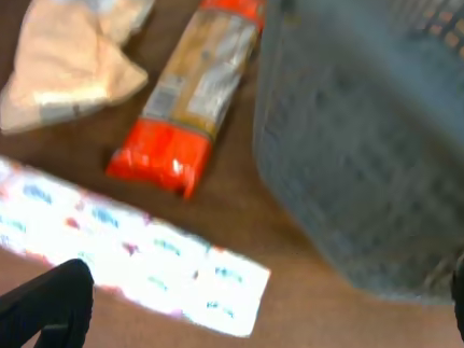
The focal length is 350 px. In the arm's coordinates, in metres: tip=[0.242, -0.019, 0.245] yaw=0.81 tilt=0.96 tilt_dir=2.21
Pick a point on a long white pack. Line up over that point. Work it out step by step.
Long white pack: at (101, 247)
Where the gripper would land: (223, 314)
Error right in the image ≈ -0.096 m
Error up in the image ≈ 0.046 m
Image right, in the arm's axes = (cos(yaw), sin(yaw)) = (cos(0.81), sin(0.81)) = (0.689, 0.724)
Image up, in the arm's axes = (-sin(yaw), cos(yaw)) = (-0.724, 0.689)
Move = error right * image right + error up * image up = -0.096 * (0.689, 0.724) + 0.046 * (-0.724, 0.689) = (-0.099, -0.038) m
Goal = tip + move = (0.242, -0.019) + (-0.099, -0.038) = (0.143, -0.057) m
Distance to move = sqrt((-0.099)^2 + (-0.038)^2) = 0.106 m
Lined up already (within 0.02 m)? 0.106 >= 0.02, so no
